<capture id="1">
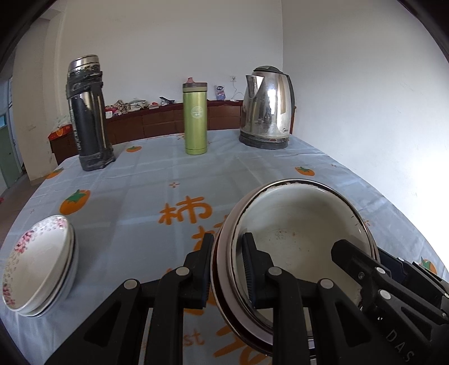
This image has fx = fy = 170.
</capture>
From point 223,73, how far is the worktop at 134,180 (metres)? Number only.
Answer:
2.350
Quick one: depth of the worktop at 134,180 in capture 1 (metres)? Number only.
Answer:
0.330
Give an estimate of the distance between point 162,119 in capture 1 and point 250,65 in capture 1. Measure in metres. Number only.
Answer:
1.483
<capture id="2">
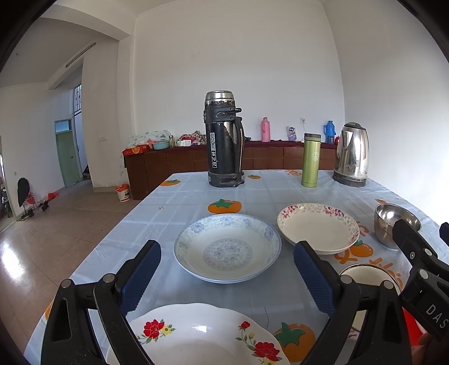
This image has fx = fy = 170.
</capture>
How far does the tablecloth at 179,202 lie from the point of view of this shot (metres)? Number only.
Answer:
0.499
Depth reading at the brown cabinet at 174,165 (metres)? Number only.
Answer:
2.363
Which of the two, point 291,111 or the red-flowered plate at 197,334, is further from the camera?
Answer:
point 291,111
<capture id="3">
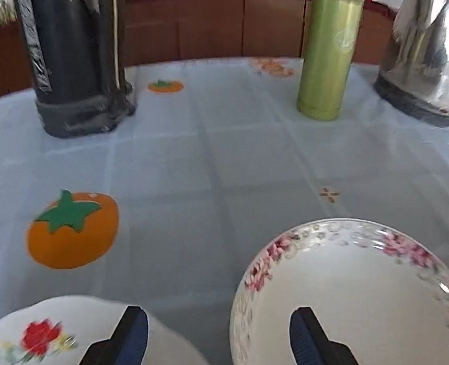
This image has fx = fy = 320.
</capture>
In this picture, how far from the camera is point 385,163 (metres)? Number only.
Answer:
0.336
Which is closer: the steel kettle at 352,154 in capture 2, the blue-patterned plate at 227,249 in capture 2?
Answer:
blue-patterned plate
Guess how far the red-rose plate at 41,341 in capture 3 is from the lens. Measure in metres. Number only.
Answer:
0.151
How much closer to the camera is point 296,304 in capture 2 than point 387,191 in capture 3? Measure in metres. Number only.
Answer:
0.121
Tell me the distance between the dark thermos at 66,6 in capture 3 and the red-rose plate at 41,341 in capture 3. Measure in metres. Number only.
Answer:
0.307
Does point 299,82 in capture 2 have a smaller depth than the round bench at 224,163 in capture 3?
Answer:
Nope.
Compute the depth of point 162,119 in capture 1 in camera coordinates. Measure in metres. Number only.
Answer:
1.850
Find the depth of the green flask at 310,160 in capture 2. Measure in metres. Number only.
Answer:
0.530
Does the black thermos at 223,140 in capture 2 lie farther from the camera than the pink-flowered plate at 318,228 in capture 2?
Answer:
Yep.
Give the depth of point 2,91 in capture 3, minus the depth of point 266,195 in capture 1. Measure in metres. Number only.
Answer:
1.663
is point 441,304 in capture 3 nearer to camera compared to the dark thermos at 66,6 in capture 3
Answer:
Yep.
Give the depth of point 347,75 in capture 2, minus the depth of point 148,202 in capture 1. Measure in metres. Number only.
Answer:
1.432
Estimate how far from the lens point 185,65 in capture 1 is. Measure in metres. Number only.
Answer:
1.812
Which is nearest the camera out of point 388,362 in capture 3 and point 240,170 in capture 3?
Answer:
point 388,362 in capture 3
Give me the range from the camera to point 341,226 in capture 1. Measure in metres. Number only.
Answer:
0.116
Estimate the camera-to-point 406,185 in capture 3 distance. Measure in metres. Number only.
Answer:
0.309
